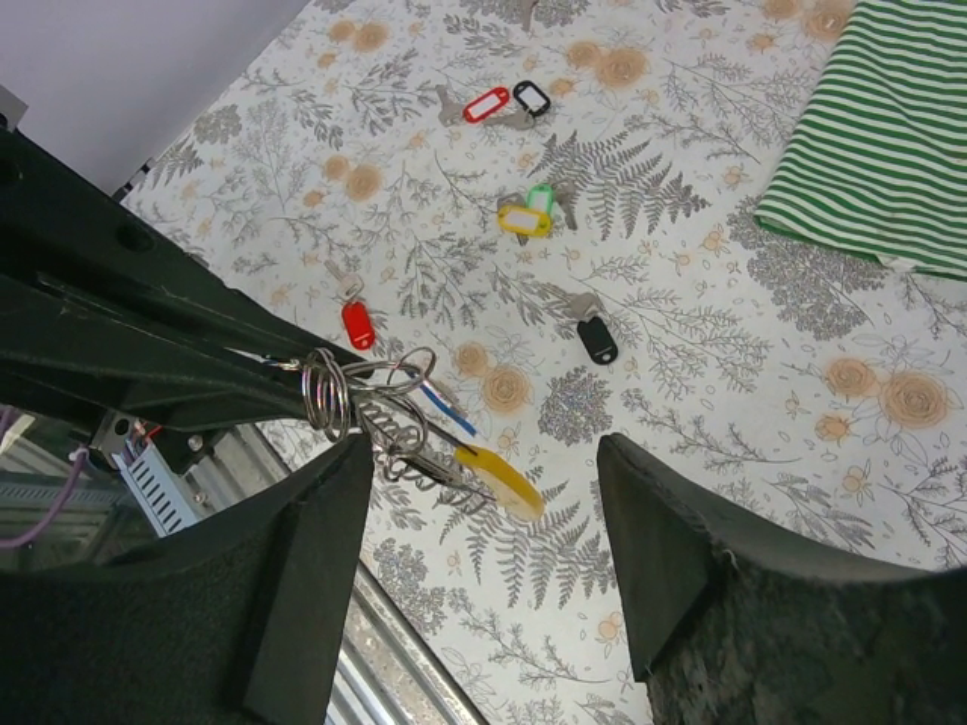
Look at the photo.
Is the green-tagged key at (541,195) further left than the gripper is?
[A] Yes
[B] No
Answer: [B]
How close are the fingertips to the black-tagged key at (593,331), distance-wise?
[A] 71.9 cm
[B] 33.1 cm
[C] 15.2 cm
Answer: [B]
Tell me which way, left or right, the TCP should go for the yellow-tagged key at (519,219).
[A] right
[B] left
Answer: [A]
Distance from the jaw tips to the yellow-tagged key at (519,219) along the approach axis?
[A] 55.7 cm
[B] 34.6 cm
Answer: [B]
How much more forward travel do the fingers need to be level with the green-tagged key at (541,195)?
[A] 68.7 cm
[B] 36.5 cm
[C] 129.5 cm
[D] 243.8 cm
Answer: [B]
